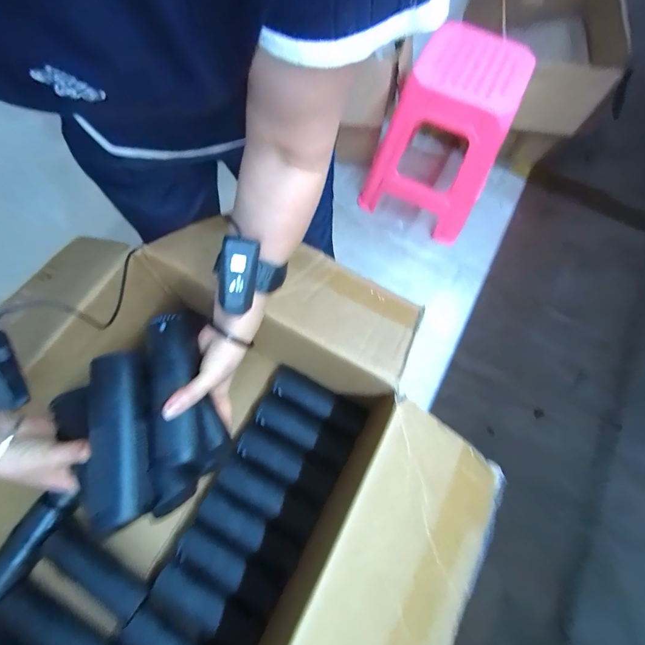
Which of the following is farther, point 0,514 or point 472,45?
point 472,45

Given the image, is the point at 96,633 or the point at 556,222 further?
the point at 556,222

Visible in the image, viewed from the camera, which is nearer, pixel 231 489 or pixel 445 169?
pixel 231 489

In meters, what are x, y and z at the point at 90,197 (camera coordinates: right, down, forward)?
(-0.935, -0.504, 1.418)

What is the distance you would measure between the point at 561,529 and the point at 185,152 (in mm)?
1276

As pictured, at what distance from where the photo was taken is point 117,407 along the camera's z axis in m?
0.363

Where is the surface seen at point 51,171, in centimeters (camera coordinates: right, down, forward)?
(-103.9, -57.8, 134.8)

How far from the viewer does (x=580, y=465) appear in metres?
1.061

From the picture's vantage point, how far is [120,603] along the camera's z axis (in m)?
0.495

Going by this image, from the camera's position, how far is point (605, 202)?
1.399 m

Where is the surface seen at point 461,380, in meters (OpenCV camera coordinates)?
(0.485, 0.203, 1.250)

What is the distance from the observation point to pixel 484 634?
913 millimetres

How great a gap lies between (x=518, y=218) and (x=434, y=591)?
1.378m

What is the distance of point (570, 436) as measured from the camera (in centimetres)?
110.3

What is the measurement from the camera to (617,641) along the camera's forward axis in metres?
0.859

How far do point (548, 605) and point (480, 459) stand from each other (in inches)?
30.99

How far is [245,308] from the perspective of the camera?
0.341 meters

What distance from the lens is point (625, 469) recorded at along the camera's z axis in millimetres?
1053

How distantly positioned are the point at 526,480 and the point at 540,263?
0.784m

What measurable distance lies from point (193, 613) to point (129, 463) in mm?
314

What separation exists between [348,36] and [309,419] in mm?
510

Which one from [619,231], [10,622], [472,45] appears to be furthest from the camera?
[619,231]

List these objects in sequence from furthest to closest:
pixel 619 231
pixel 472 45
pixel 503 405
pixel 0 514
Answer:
pixel 619 231
pixel 503 405
pixel 472 45
pixel 0 514
